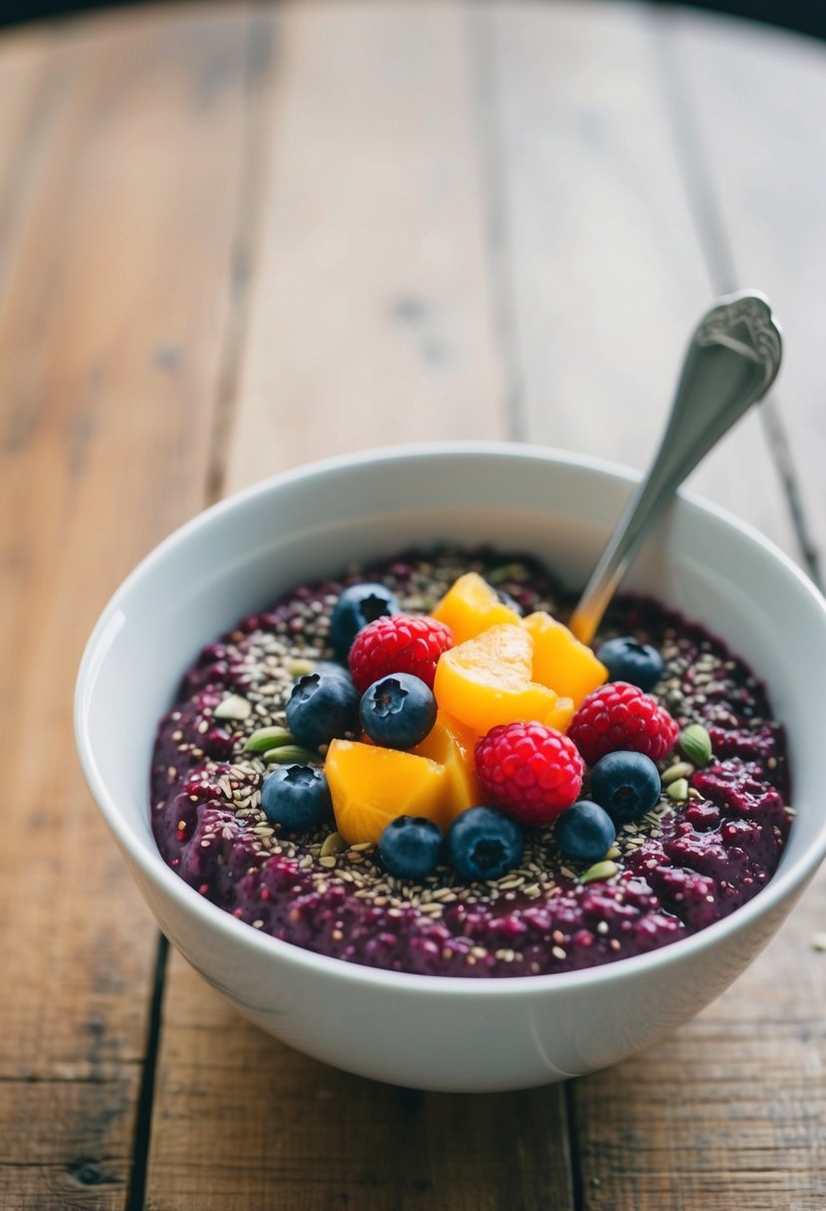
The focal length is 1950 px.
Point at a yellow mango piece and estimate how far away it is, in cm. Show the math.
Pixel: (492, 681)
Opposite edges: (436, 679), (556, 694)
Span in pixels = sqrt((556 - 436)^2 + (694 - 679)^2) = 121 px
Real span ≈ 2.4 cm
Depth = focal length * real span / span in pixels = 1950 * 2.4 / 121 = 38.7 cm
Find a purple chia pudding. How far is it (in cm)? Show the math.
Pixel: (442, 907)
Opposite edges: (151, 786), (786, 820)
Span in pixels = sqrt((786 - 151)^2 + (820 - 786)^2) = 636 px
Real span ≈ 12.5 cm
Depth = focal length * real span / span in pixels = 1950 * 12.5 / 636 = 38.3 cm
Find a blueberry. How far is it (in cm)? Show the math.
Pixel: (398, 711)
Opposite edges: (366, 732), (430, 689)
Span in pixels = sqrt((430 - 366)^2 + (732 - 689)^2) = 77 px
Real span ≈ 1.5 cm
Depth = focal length * real span / span in pixels = 1950 * 1.5 / 77 = 38.0 cm
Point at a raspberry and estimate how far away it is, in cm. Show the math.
Pixel: (529, 770)
Opposite edges: (481, 739), (573, 801)
Span in pixels = sqrt((573 - 481)^2 + (801 - 739)^2) = 111 px
Real span ≈ 2.1 cm
Depth = focal length * real span / span in pixels = 1950 * 2.1 / 111 = 36.9 cm
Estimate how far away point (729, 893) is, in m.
0.377
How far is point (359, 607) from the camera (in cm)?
42.6
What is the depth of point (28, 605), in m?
0.514
